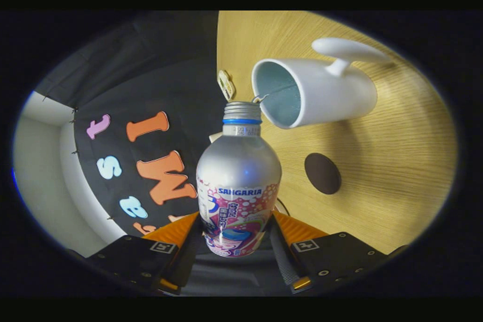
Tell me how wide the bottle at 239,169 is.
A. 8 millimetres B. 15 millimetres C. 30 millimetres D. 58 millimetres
D. 58 millimetres
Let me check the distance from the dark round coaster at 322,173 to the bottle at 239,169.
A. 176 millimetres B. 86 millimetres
A. 176 millimetres
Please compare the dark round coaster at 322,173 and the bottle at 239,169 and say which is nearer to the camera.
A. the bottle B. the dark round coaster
A. the bottle
